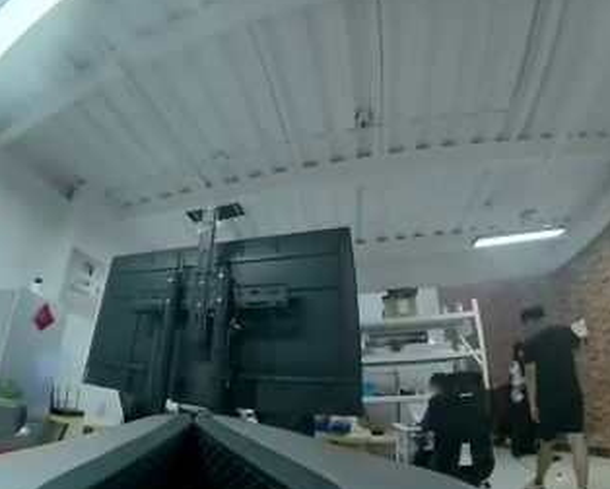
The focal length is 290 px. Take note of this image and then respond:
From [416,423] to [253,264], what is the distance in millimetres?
2578

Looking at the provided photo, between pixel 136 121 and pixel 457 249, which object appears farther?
pixel 457 249

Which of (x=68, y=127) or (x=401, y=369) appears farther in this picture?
(x=401, y=369)

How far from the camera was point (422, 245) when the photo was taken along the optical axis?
431.5cm

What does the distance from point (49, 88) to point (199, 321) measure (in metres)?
2.261

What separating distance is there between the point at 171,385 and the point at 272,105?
210.3 centimetres

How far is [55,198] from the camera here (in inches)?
89.71

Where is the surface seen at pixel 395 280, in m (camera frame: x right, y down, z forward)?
(1.307, 0.498, 4.430)

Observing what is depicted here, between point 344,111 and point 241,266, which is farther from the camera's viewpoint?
point 344,111

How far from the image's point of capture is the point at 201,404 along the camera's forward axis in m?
0.973

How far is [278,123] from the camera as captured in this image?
2427 millimetres

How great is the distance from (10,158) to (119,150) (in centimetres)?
109.2

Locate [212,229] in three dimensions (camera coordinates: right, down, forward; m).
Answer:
(-0.403, -0.069, 1.275)

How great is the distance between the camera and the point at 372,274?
4473mm

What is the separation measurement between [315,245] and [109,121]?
6.915 feet

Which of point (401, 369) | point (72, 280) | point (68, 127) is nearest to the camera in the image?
point (68, 127)

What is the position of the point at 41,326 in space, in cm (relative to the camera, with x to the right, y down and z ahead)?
(-178.7, 57.8, 145.2)

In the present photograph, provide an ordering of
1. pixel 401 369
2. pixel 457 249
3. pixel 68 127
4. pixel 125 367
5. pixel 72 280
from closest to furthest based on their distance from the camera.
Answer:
pixel 125 367
pixel 68 127
pixel 72 280
pixel 457 249
pixel 401 369

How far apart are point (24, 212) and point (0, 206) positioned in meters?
0.247

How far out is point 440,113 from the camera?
8.179 ft

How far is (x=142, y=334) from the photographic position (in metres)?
1.181

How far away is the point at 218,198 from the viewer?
9.708 ft

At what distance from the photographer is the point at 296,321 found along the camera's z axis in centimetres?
113.8
